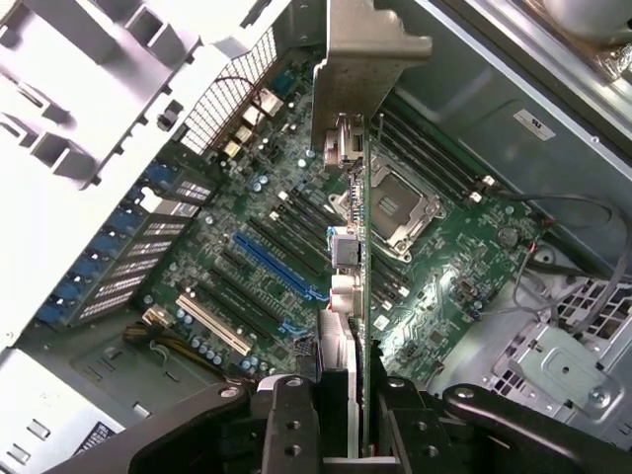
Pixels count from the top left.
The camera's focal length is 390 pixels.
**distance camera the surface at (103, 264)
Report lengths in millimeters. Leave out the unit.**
276

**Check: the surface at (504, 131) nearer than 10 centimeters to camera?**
no

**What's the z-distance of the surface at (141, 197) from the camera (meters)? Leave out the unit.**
0.276

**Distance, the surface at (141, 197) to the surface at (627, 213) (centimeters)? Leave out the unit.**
36.0

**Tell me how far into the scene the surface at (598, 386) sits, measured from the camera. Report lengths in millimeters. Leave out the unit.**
318

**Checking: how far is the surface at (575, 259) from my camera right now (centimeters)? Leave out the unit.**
41.0

